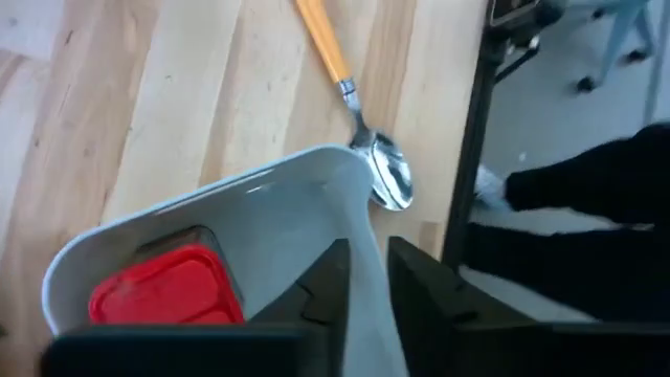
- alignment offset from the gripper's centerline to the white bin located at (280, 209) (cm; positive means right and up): (-4.9, -3.3)
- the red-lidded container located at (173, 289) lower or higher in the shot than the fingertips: lower
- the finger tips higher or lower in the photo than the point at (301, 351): higher
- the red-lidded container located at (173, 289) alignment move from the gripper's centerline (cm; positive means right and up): (-7.2, -2.3)
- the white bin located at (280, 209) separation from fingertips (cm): 12.6
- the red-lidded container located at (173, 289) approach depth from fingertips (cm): 1.1
